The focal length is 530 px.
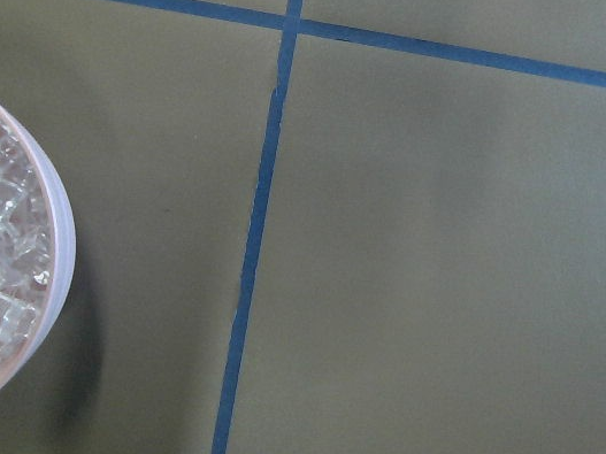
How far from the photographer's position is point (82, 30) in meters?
0.37

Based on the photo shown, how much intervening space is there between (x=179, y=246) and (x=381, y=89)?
17.6 cm

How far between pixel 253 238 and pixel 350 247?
0.220 ft

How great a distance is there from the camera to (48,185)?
10.80 inches

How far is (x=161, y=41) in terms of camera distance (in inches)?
14.44

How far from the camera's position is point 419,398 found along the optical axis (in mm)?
369

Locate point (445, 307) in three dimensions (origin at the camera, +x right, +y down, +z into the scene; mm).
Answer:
(100, 56, 369)

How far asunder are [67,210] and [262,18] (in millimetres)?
182

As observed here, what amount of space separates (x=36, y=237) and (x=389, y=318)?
0.23 meters

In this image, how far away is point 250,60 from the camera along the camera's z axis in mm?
367

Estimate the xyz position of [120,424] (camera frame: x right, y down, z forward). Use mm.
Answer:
(-126, 137, 368)

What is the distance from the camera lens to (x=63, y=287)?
0.30m

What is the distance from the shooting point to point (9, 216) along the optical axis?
310 millimetres

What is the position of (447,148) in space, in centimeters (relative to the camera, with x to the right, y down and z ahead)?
(10.1, -5.4, 36.8)

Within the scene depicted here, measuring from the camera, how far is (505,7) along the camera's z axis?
0.37 meters

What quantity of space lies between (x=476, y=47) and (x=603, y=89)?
0.307 ft

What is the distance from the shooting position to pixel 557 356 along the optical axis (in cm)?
36.9

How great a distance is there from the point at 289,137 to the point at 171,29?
0.356ft
